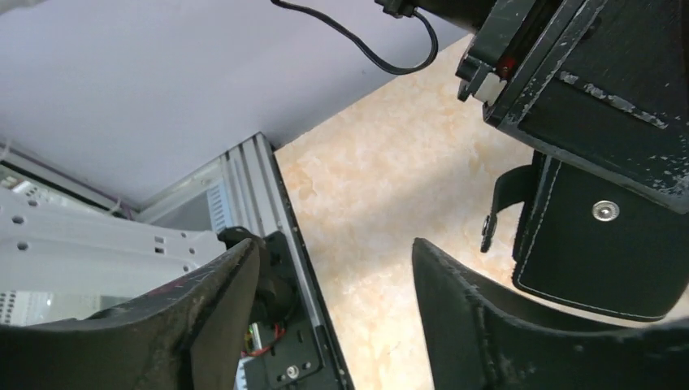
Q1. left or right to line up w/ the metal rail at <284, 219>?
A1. left

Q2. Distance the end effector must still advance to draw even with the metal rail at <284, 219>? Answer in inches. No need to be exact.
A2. roughly 9 in

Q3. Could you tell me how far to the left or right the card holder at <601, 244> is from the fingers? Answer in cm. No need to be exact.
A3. right by 11 cm

